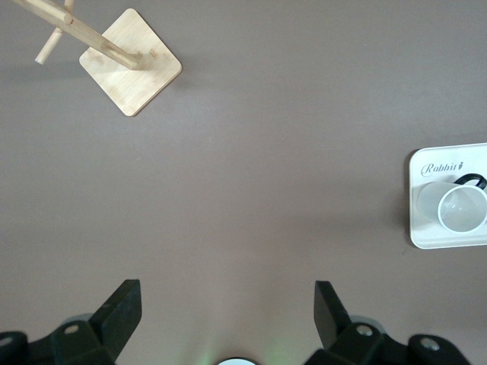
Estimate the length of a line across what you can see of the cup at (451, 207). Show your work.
Actual size: about 9.5 cm
Endpoints: (451, 182), (451, 231)
Size in the image = 231 - 182 = 49 px
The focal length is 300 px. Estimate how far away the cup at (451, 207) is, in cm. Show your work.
Distance from the camera = focal length * actual size / size in the image = 300 * 9.5 / 49 = 58.2 cm
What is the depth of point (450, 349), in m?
0.095
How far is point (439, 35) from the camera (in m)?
0.592
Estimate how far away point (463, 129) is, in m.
0.615
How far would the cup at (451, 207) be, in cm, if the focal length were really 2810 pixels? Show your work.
Distance from the camera = focal length * actual size / size in the image = 2810 * 9.5 / 49 = 544.8 cm
